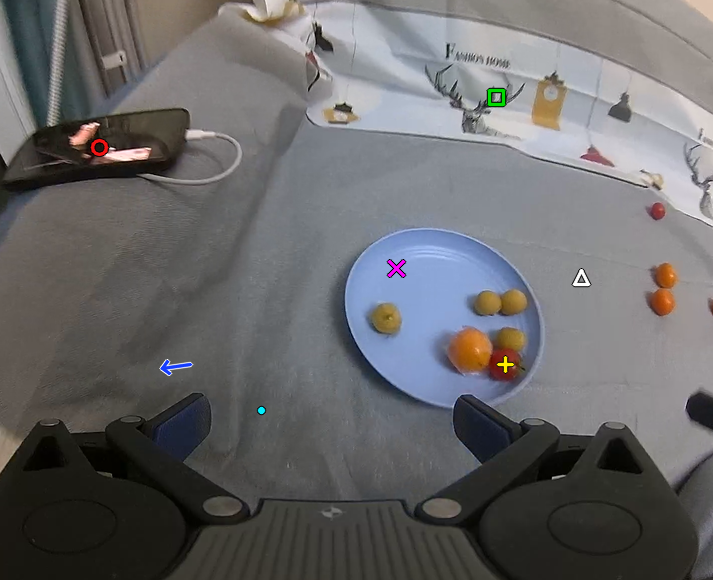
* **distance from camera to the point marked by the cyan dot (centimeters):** 28.5
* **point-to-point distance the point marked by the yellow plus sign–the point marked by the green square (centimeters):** 52.0
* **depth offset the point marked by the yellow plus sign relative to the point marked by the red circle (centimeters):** 8.7
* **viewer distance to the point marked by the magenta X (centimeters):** 37.3
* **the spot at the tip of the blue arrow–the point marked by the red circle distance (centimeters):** 17.1
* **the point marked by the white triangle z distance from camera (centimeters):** 40.6
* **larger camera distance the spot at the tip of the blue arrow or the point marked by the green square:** point marked by the green square
